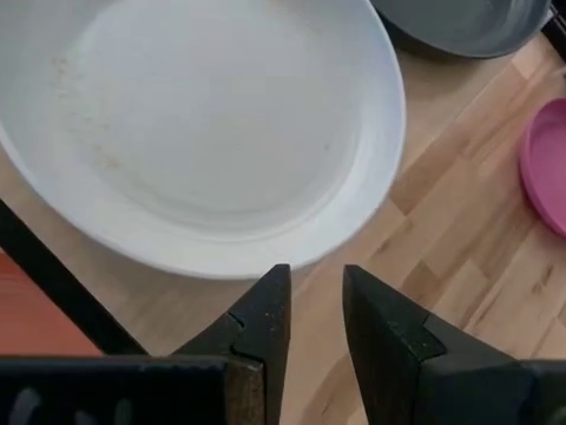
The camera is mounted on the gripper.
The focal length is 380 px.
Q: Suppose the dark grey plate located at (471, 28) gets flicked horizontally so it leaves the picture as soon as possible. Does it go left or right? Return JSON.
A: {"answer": "right"}
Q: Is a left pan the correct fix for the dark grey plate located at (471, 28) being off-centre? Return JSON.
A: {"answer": "no"}
